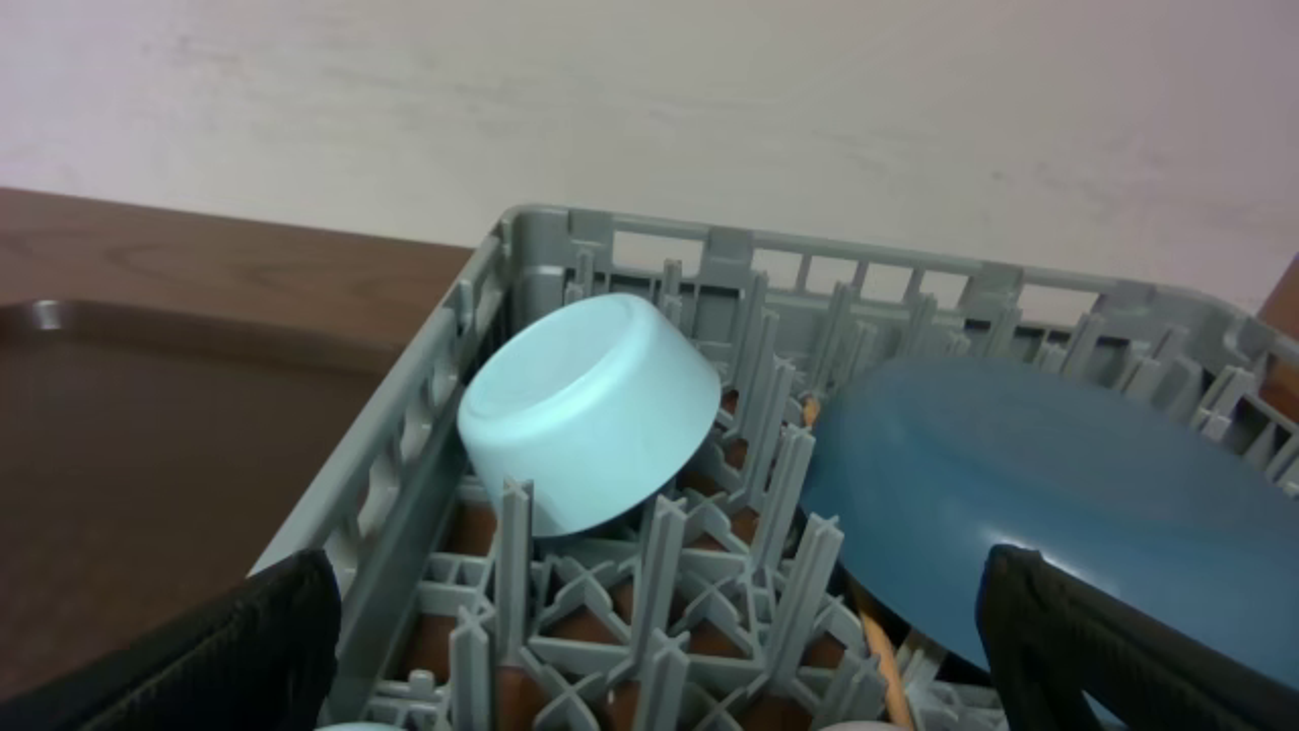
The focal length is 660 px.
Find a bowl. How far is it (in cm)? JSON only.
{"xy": [589, 405], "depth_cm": 24.0}
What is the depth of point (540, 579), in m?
0.276
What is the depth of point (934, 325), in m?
0.461
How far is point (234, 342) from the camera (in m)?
0.426
